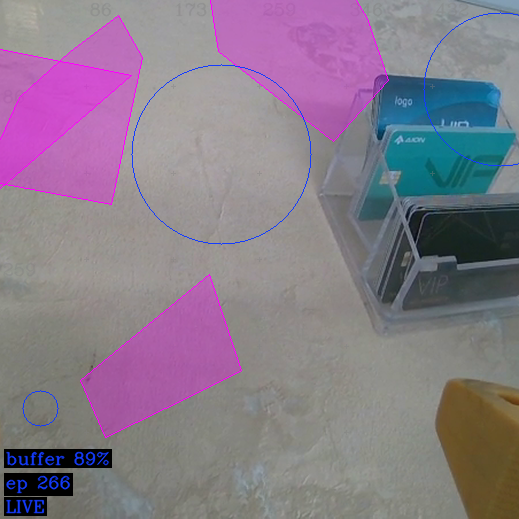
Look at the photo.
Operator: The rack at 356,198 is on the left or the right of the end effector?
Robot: Right
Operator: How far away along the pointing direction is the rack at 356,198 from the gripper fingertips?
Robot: 166 mm
